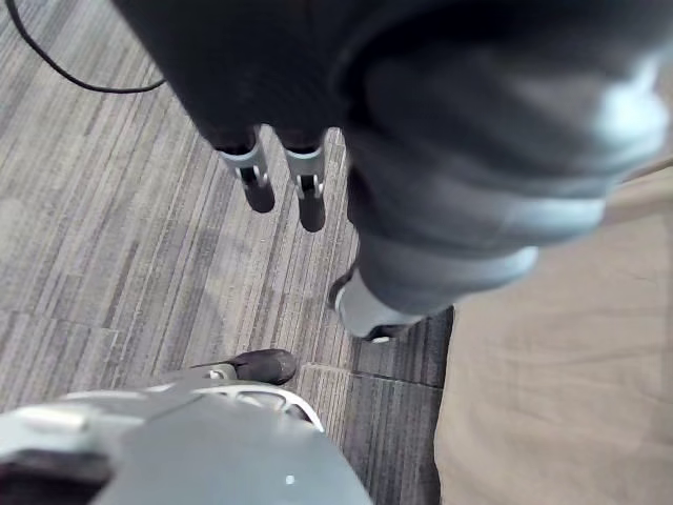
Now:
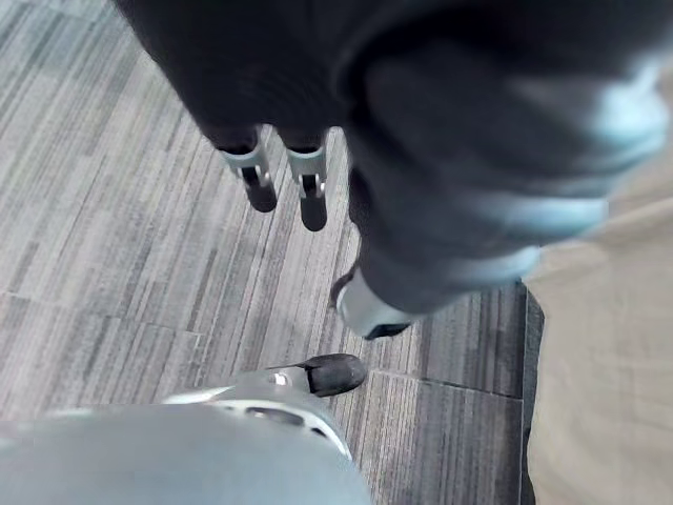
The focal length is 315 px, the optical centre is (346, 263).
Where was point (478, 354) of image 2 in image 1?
[408, 347]
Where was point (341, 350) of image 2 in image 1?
[272, 346]
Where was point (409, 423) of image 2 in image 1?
[339, 415]
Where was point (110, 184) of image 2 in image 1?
[21, 170]
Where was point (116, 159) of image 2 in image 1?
[28, 143]
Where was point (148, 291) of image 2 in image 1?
[61, 286]
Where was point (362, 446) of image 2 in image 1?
hidden
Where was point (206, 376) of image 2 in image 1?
[125, 374]
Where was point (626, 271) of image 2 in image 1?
hidden
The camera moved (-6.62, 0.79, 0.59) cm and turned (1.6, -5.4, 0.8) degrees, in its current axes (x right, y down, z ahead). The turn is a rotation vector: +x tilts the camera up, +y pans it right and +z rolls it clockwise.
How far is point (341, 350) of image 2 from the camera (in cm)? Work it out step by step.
Match in image 1: (272, 346)
Lens distortion: small
Corrected for the turn = (272, 346) rotated by (-1.6, 5.4, -0.8) degrees = (303, 355)
Shift in x = 303 − 341 = -38 px
Pixels from centre = 303 − 346 = -43 px
Depth = (focal length × move right − pixels from centre × move ahead) / shift = (315 × (-6.62) − (-43) × 0.59) / (-38) = (-2085.3 − (-25.37)) / (-38) = -2059.93 / (-38) = 54.2 cm
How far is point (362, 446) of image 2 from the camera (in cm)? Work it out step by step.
Match in image 1: hidden, so can't triangulate
Depth by eye ≈ 51.3 cm
